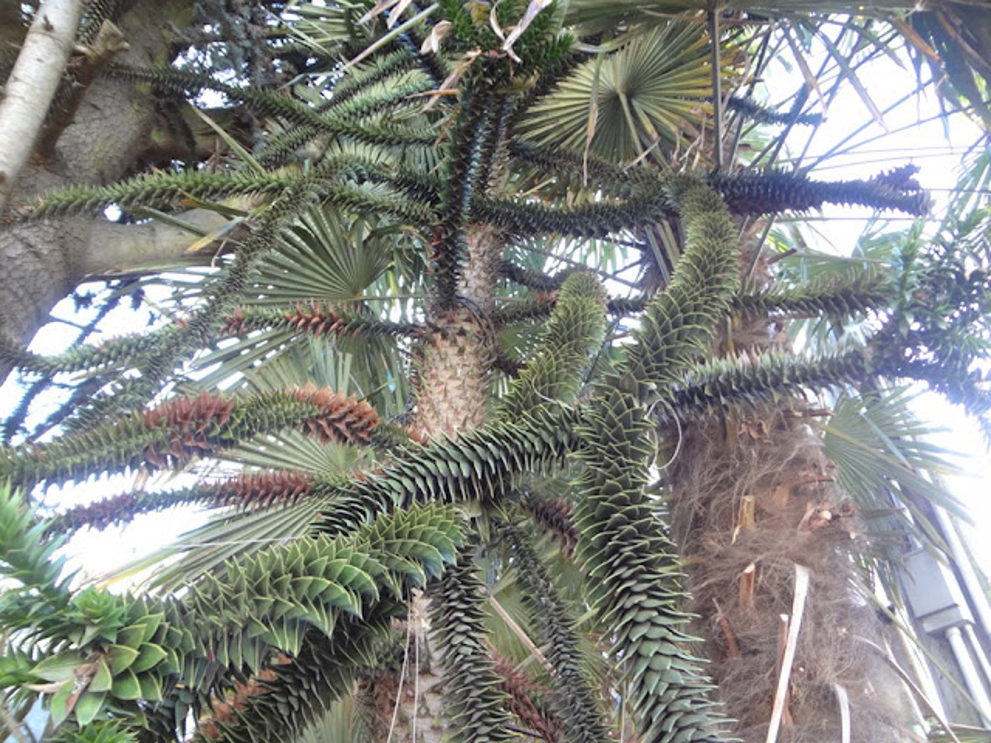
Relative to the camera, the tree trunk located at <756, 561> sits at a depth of 176.9 centimetres.
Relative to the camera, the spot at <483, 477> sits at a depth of 137.8 centimetres.
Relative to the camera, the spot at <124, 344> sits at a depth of 166.0 centimetres.
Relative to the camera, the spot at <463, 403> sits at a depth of 186.0 centimetres.
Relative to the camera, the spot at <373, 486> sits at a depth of 131.4 centimetres.
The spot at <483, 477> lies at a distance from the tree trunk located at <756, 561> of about 62.1 centimetres.
